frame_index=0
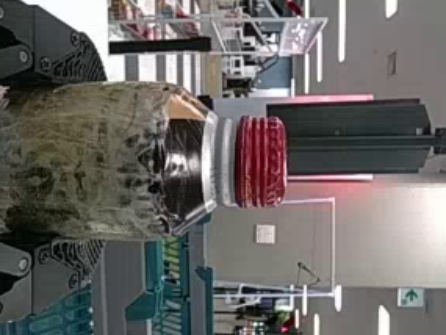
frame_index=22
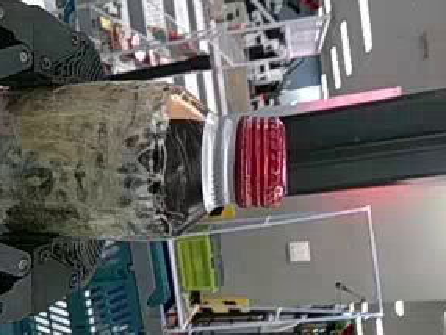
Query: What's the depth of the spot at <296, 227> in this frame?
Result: 7 feet.
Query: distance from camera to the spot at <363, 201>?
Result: 7 feet.
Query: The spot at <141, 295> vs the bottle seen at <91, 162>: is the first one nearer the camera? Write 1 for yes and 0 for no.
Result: 0
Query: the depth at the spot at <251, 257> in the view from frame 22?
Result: 7 feet.
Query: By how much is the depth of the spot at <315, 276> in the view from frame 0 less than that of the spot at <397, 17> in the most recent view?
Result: 7 feet.
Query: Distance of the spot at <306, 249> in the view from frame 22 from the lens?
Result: 7 feet.
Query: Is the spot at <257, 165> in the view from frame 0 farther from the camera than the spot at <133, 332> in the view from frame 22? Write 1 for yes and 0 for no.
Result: 0
